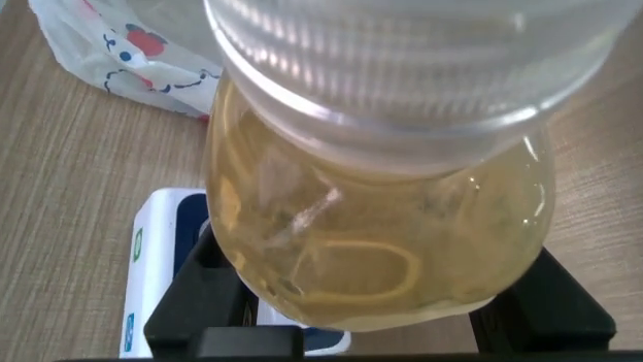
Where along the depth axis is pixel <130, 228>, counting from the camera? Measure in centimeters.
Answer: approx. 20.9 cm
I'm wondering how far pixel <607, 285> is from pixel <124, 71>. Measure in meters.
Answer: approx. 0.401 m
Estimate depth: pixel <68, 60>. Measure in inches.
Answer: approx. 8.6 in
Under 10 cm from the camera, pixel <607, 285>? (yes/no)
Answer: no
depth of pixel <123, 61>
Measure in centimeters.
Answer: approx. 19.4 cm
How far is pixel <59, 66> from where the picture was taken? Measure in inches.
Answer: approx. 8.9 in
